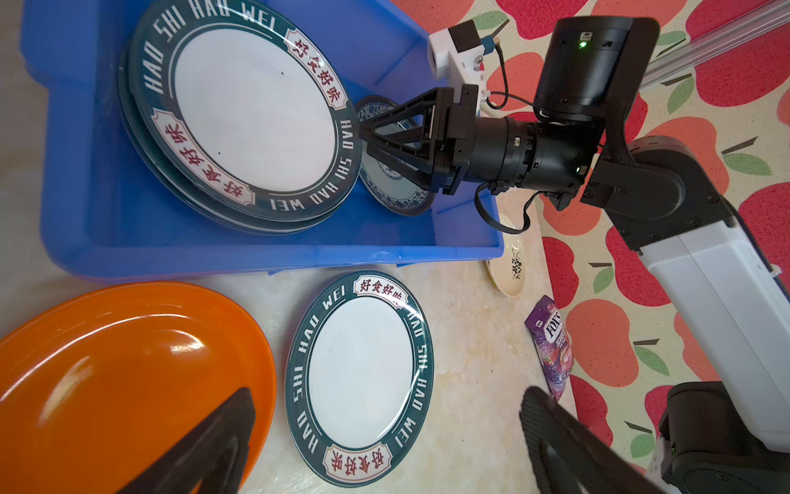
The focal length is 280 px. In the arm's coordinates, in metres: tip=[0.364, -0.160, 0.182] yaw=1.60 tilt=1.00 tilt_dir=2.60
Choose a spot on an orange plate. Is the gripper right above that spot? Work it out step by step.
Orange plate: pixel (124, 364)
Going straight down, the gripper lands at: (252, 367)
Gap right in the picture ≈ -0.073 m
Gap up in the picture ≈ 0.005 m
Picture right, in the arm's axes = (cos(yaw), sin(yaw)) = (cos(1.60), sin(1.60)) = (-0.029, 1.000)
Picture up, in the arm's axes = (-sin(yaw), cos(yaw)) = (-1.000, -0.029)
Move = gap right * picture right + gap up * picture up = -0.073 * (-0.029, 1.000) + 0.005 * (-1.000, -0.029) = (-0.003, -0.073) m
Target = tip + move = (0.364, -0.160) + (-0.003, -0.073) = (0.361, -0.233) m
Length of the move = sqrt((-0.003)^2 + (-0.073)^2) = 0.073 m
Lined up (within 0.02 m)? 0.073 >= 0.02, so no
